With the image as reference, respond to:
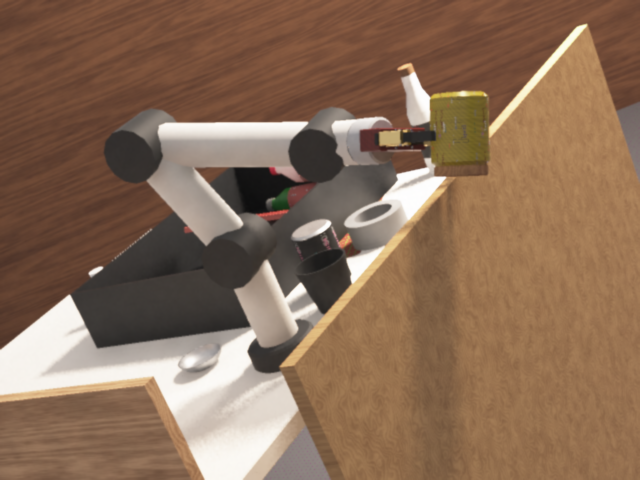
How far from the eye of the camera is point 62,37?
14.878 ft

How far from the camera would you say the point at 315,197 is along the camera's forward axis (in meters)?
2.200

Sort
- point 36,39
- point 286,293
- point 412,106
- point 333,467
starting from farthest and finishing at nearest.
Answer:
point 36,39 → point 412,106 → point 286,293 → point 333,467

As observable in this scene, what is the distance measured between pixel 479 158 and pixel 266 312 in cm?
44.0

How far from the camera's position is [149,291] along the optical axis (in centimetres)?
209.0

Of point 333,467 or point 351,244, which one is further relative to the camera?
point 351,244

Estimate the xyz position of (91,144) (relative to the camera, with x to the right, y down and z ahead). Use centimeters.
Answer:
(-91.8, -38.4, 467.1)

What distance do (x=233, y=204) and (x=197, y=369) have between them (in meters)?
0.784

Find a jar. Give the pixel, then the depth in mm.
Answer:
(460, 134), 1525 mm

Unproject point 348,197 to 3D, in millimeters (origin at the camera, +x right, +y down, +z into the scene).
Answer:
(56, -84, 2293)

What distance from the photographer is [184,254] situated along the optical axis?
2.464m

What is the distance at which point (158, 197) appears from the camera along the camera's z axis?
4750mm

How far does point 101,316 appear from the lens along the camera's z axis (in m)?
2.181

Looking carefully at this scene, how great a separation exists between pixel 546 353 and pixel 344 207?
615 millimetres

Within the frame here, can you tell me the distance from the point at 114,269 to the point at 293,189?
43.3 cm

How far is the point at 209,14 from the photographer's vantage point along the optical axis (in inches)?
178.35

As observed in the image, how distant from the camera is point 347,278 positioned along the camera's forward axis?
6.280 feet

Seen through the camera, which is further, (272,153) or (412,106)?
(412,106)
